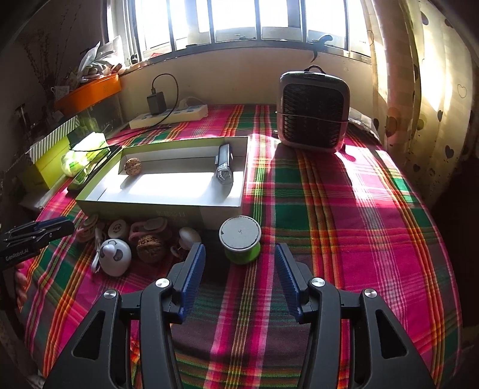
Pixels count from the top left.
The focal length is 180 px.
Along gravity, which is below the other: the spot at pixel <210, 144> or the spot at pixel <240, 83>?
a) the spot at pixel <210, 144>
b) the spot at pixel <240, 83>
a) the spot at pixel <210, 144>
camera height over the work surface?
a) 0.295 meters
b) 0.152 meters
b) 0.152 meters
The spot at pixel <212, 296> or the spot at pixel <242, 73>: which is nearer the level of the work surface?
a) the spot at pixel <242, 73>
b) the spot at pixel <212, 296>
b) the spot at pixel <212, 296>
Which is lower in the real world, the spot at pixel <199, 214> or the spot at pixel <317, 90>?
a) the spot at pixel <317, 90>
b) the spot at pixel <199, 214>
b) the spot at pixel <199, 214>
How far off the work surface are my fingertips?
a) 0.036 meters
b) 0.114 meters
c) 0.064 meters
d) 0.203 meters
a) 0.036 meters
